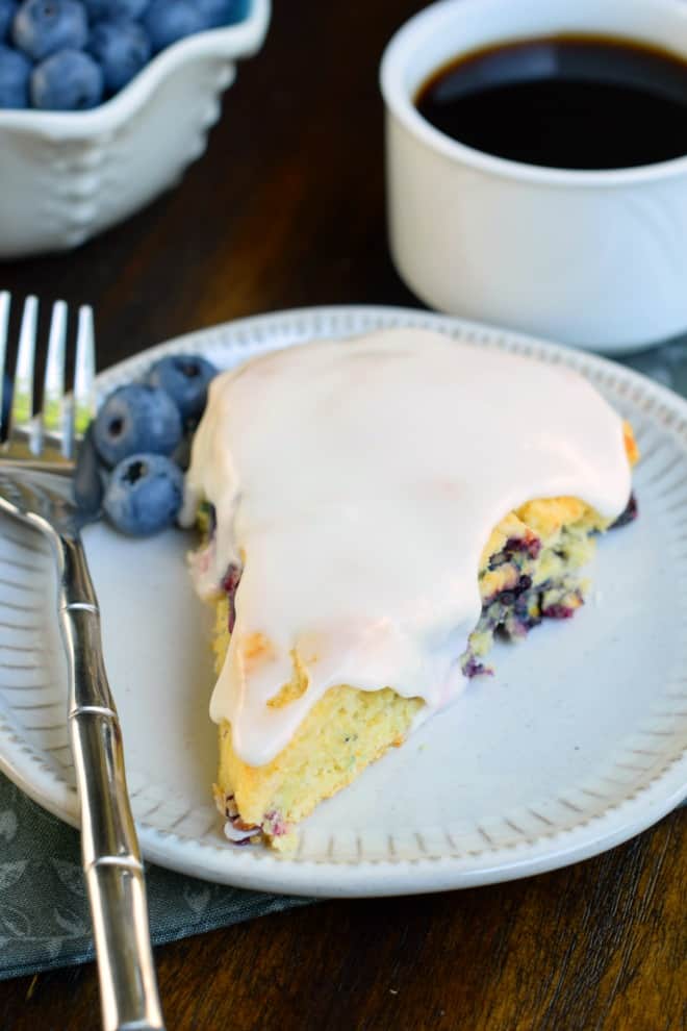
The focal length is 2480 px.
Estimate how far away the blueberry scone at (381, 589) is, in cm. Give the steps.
Edges: (284, 348), (284, 850)
Actual size ≈ 10.0 cm
Apparent size = 850 - 348 = 502 px
Distance from the camera = focal length × actual size / apparent size = 2480 × 10.0 / 502 = 49.4 cm
